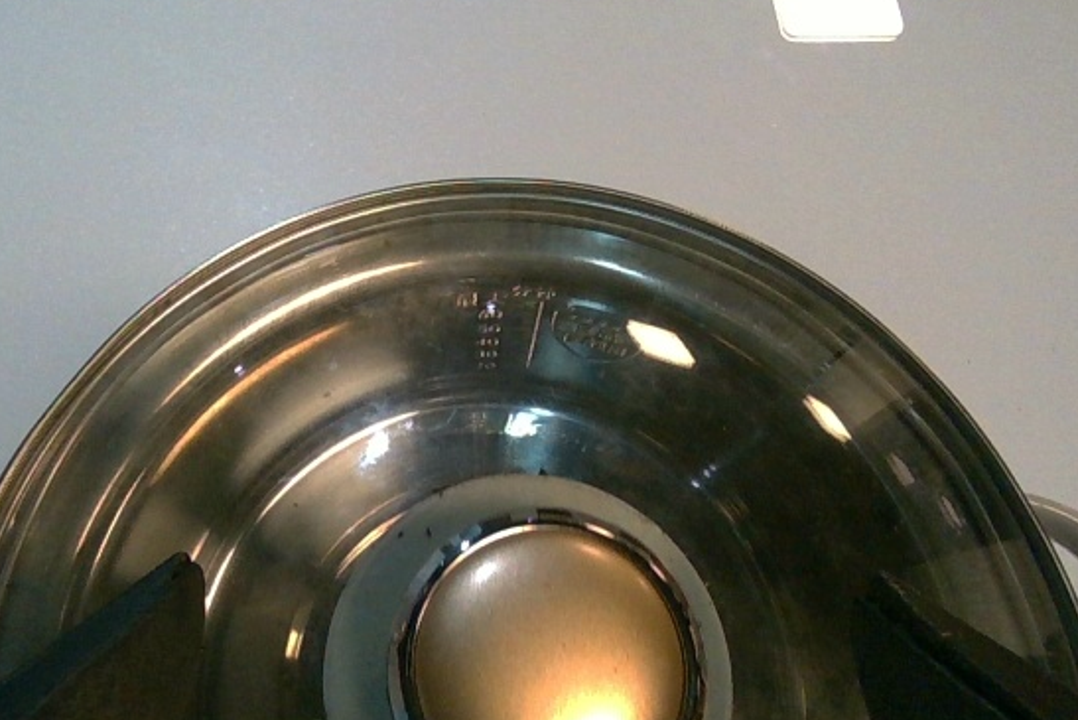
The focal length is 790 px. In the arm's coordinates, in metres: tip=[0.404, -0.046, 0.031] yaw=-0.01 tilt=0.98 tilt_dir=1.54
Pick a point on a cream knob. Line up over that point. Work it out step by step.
Cream knob: pixel (548, 673)
Going straight down, the gripper lands at: (514, 606)
Error right in the picture ≈ 0.004 m
Error up in the picture ≈ -0.009 m
Picture right, in the arm's axes = (cos(yaw), sin(yaw)) = (cos(-0.01), sin(-0.01)) = (1.000, -0.010)
Picture up, in the arm's axes = (-sin(yaw), cos(yaw)) = (0.010, 1.000)
Move = error right · picture right + error up · picture up = 0.004 · (1.000, -0.010) + (-0.009) · (0.010, 1.000) = (0.004, -0.009) m
Target = tip + move = (0.404, -0.046) + (0.004, -0.009) = (0.408, -0.055) m
Length of the move = √(0.004² + (-0.009)²) = 0.010 m
Already lined up (within 0.02 m)? 0.010 < 0.02, so yes
